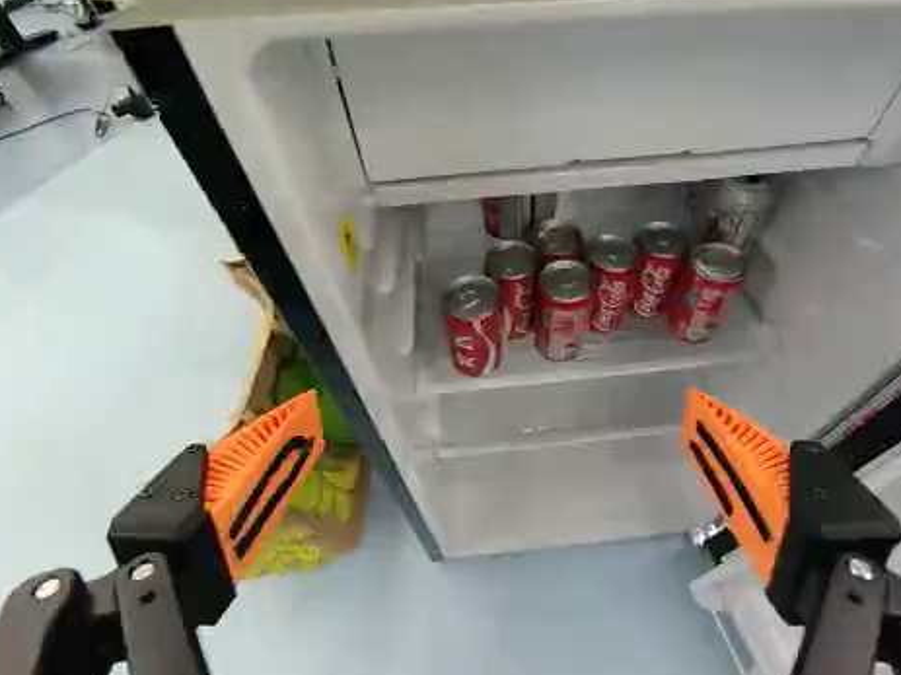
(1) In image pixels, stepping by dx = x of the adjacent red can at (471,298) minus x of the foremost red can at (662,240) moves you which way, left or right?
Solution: left
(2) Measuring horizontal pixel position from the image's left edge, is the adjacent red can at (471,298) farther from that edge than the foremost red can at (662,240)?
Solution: no
